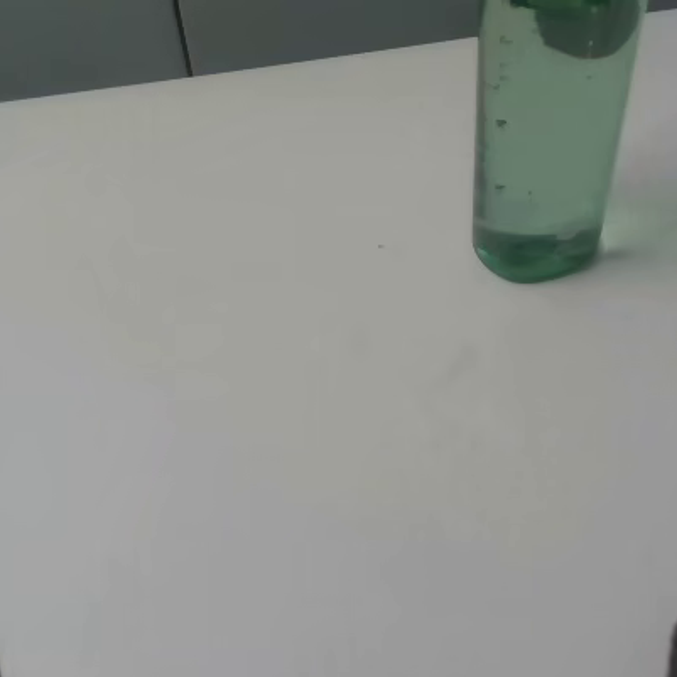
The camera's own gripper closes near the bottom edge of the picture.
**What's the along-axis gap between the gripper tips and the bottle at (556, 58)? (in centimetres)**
29.8

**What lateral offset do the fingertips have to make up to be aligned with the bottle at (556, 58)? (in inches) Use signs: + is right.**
+3.8

